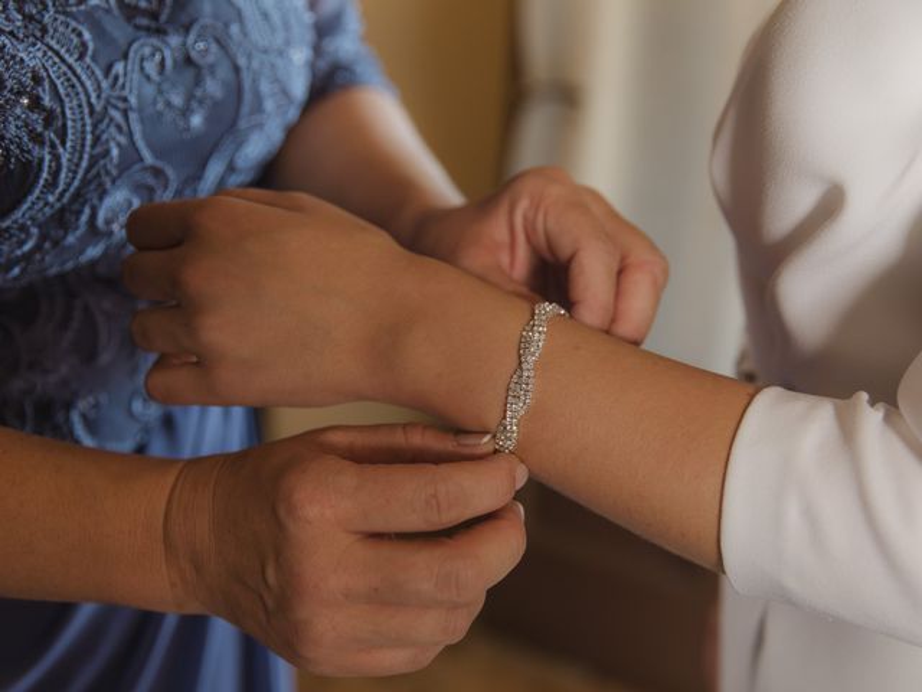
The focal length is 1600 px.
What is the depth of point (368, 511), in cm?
54.8
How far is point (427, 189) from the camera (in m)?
0.775
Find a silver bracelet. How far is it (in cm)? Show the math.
Location: (525, 375)
Opposite edges: (502, 451), (546, 303)
Apparent span = √((546 − 502)² + (451 − 303)²) = 154 px
True span ≈ 5.6 cm
Distance = focal length × true span / apparent span = 1600 × 5.6 / 154 = 58.2 cm
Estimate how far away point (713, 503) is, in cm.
55.3
